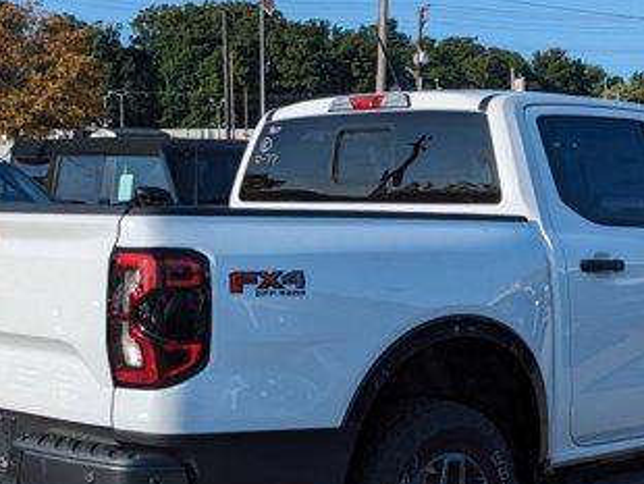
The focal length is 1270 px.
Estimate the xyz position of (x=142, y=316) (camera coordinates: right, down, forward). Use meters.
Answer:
(-0.51, 0.21, 3.63)

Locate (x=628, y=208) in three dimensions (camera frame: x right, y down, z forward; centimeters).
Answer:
(125, -14, 515)

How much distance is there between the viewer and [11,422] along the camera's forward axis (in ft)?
13.2

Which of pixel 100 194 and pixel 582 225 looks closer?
pixel 582 225

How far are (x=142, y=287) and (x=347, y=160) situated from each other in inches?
79.2

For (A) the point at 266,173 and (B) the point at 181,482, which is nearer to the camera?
(B) the point at 181,482

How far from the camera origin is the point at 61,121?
56515 millimetres

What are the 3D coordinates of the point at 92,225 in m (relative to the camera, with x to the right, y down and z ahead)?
(-0.67, -0.05, 3.77)

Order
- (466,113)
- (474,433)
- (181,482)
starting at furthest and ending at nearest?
(466,113)
(474,433)
(181,482)

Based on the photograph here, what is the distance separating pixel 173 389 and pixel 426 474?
103 centimetres

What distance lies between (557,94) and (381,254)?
1.58 m

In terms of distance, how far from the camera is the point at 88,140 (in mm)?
12310

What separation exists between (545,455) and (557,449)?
0.23ft

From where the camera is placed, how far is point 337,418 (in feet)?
12.8

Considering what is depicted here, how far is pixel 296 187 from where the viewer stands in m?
5.64

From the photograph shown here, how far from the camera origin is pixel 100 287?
3.71m

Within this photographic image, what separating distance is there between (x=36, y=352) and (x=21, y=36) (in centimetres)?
5474

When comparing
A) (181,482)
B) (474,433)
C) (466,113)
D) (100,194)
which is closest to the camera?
(181,482)

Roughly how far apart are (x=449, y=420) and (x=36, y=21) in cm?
5554

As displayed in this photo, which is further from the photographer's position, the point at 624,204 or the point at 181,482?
the point at 624,204

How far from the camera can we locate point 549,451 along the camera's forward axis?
184 inches

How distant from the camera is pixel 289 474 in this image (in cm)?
382

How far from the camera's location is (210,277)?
3.64m
